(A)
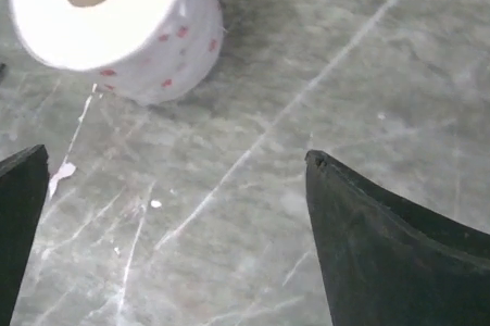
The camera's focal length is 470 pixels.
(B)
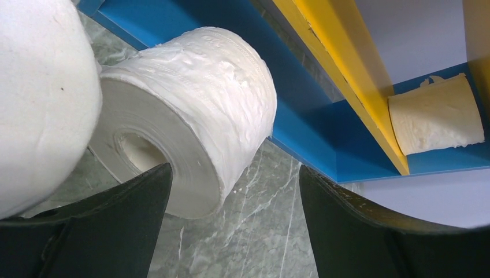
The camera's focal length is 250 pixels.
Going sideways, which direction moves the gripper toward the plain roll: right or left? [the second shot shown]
right
